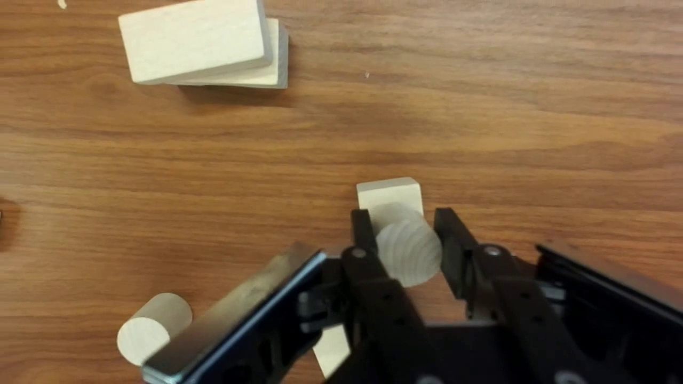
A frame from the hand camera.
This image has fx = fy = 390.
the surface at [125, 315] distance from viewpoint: 24 centimeters
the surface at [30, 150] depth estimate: 23 centimeters
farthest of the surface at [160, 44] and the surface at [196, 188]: The surface at [196, 188]
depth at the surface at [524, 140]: 21 centimeters
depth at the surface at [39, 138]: 22 centimeters
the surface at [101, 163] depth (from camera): 23 centimeters
